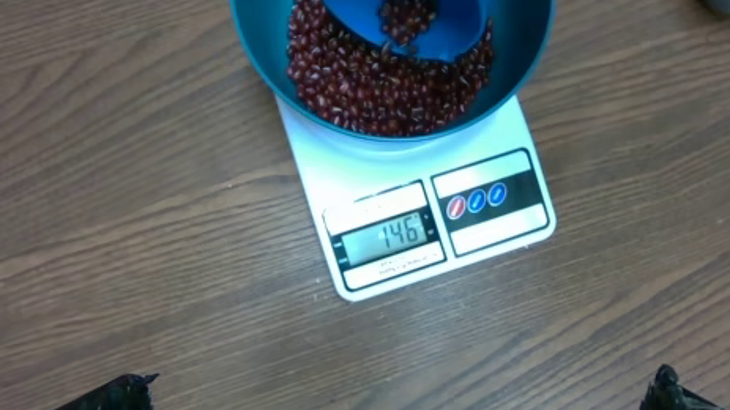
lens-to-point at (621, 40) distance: 14.5 in.
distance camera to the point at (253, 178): 14.1 in.
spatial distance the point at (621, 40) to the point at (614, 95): 1.7 in.
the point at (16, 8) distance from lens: 15.0 in.
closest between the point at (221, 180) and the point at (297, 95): The point at (297, 95).
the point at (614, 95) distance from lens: 14.3 in.
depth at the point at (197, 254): 13.8 in.
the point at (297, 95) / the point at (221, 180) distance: 3.6 in.
